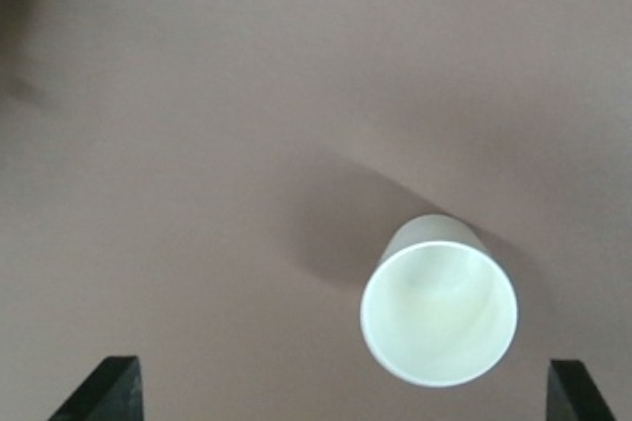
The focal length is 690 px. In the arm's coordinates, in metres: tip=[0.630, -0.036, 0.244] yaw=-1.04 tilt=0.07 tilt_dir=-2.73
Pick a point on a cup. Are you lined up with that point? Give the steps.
Cup: at (423, 345)
Going straight down, the gripper lands at: (373, 172)
Offset right in the picture ~ 0.026 m
Offset up in the picture ~ -0.079 m
Picture right, in the arm's axes = (cos(yaw), sin(yaw)) = (cos(-1.04), sin(-1.04)) = (0.506, -0.862)
Picture up, in the arm's axes = (-sin(yaw), cos(yaw)) = (0.862, 0.506)
Move = offset right * picture right + offset up * picture up = 0.026 * (0.506, -0.862) + (-0.079) * (0.862, 0.506) = (-0.055, -0.062) m
Goal = tip + move = (0.630, -0.036) + (-0.055, -0.062) = (0.575, -0.098) m
Length of the move = sqrt((-0.055)**2 + (-0.062)**2) = 0.083 m
Lined up (within 0.02 m)? 0.083 >= 0.02, so no
